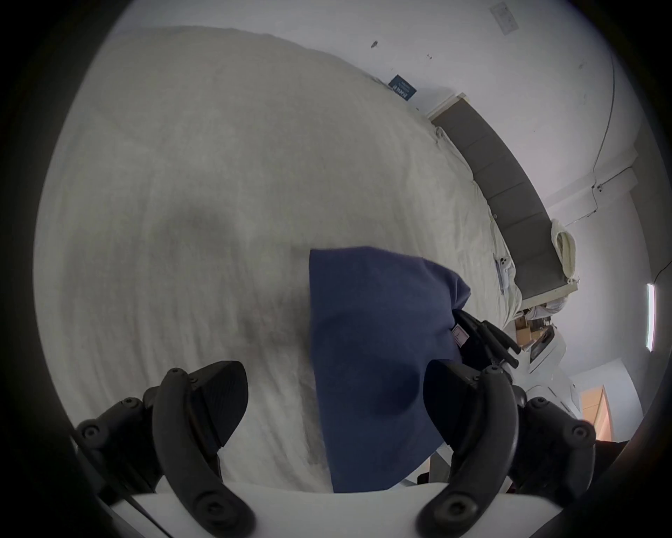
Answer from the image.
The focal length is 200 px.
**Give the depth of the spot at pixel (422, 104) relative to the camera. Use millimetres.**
868 millimetres.

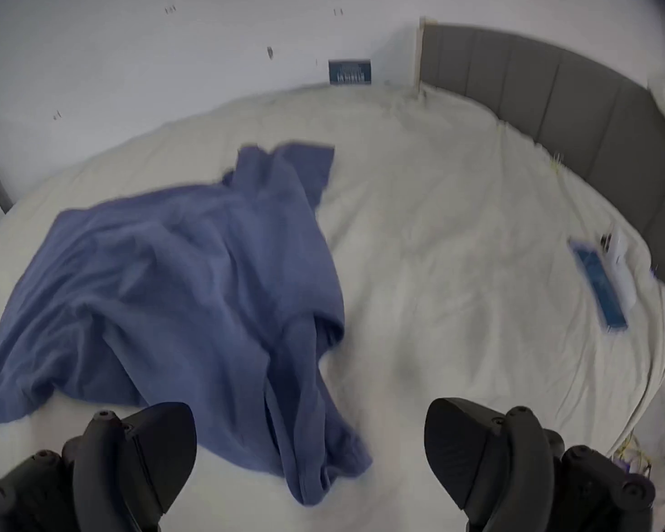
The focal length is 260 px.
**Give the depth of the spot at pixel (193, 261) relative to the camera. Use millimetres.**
246 millimetres.

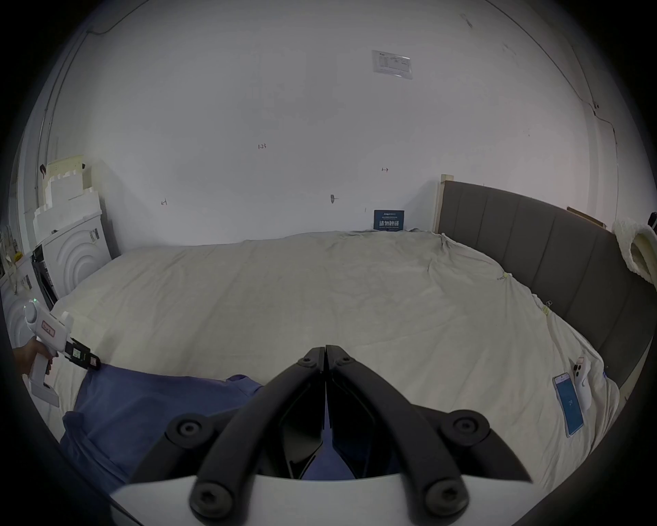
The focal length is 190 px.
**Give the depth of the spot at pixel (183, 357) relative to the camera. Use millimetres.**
286 millimetres.

